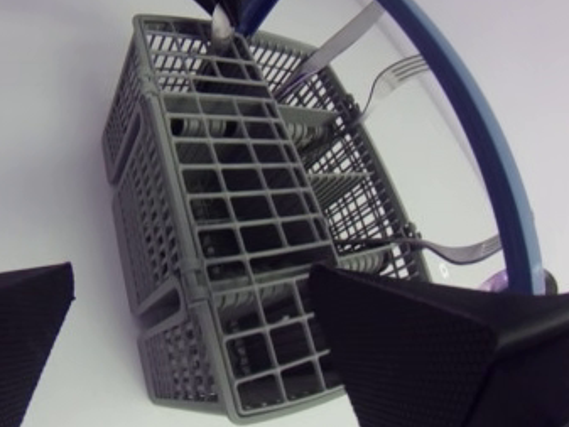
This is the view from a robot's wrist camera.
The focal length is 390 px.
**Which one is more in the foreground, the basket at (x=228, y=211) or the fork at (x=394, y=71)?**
the basket

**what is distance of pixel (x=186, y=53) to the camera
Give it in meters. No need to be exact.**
0.20 meters

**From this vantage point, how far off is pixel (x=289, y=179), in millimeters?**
191 millimeters

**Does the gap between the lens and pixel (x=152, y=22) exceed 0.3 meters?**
no

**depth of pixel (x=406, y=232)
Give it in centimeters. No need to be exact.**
24 centimeters

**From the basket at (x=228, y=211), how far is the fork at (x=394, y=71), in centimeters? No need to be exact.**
15 centimeters

